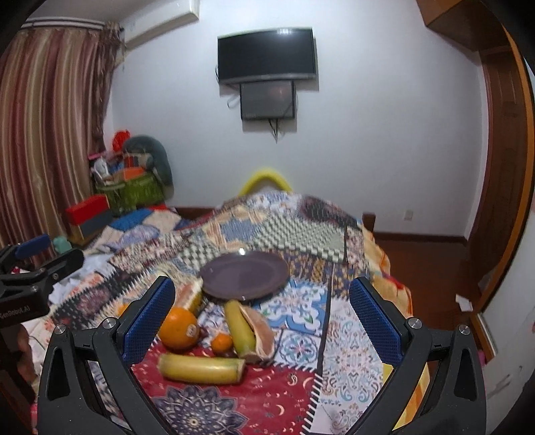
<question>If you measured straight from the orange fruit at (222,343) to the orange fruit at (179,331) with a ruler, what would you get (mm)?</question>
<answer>63</answer>
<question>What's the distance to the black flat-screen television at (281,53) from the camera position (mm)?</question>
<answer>1104</answer>
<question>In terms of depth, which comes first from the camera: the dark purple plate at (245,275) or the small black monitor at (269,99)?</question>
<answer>dark purple plate</answer>
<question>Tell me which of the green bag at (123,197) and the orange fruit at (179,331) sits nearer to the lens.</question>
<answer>orange fruit</answer>
